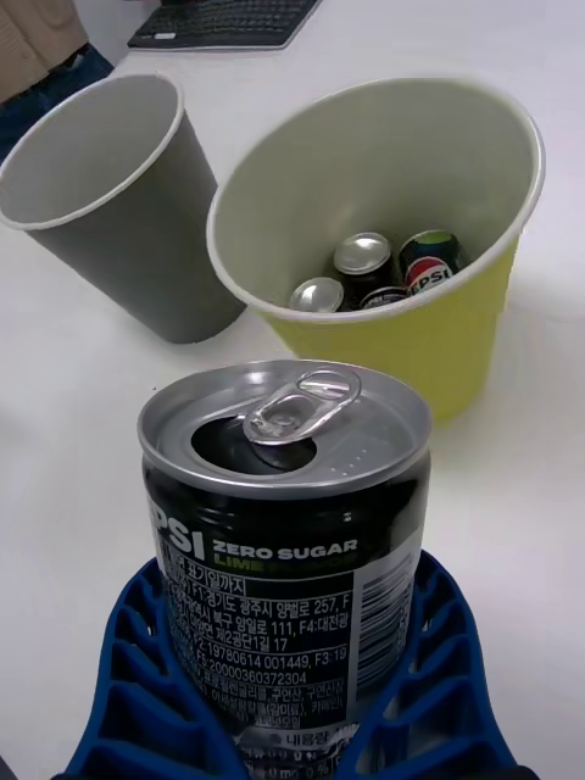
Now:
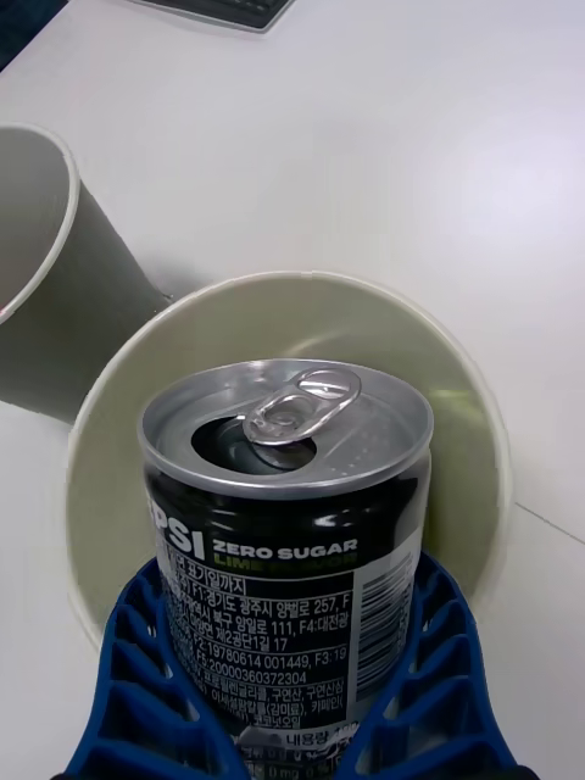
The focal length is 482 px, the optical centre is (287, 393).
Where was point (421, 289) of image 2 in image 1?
hidden
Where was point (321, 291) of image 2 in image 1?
[377, 98]
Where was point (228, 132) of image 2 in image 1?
[265, 117]
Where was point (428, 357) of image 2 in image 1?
[464, 116]
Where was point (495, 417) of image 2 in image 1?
[520, 113]
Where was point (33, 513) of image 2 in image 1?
[135, 413]
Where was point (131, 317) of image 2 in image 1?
hidden
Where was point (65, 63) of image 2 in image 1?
hidden
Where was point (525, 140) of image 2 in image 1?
[515, 71]
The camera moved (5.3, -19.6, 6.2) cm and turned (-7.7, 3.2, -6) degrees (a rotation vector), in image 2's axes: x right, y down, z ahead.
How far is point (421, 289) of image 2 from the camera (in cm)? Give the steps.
Match in image 1: hidden, so can't triangulate
Depth ≈ 47.5 cm
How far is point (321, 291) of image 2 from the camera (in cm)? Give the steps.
Match in image 1: (377, 98)
Lens distortion: small
With the camera's turn undone = (377, 98) rotated by (7.7, -3.2, 6) degrees = (393, 16)
Disparity in y = 16 − 291 = -275 px
Pixels from centre = 16 − 393 = -377 px
Depth = (focal length × move down − pixels from centre × move ahead) ÷ disparity = (482 × (-19.6) − (-377) × 6.2) ÷ (-275) = (-9447.2 − (-2337.4)) ÷ (-275) = -7109.8 ÷ (-275) = 25.9 cm
